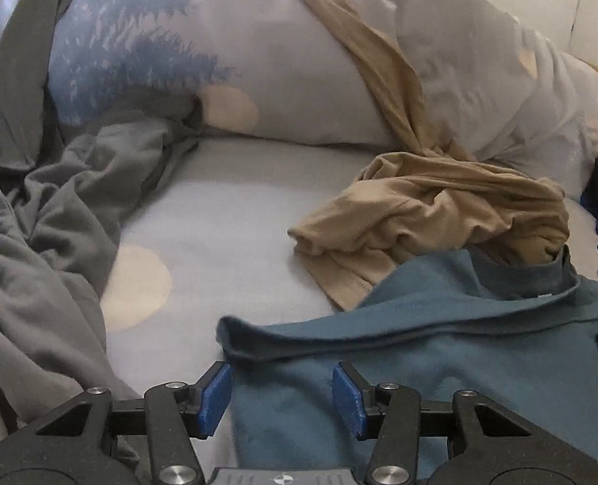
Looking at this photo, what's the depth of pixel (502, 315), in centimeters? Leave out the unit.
18.5

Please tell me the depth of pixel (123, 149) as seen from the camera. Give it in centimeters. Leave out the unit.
25.0

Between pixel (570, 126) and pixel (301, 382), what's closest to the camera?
pixel (301, 382)

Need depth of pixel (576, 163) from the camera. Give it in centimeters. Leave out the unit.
56.4

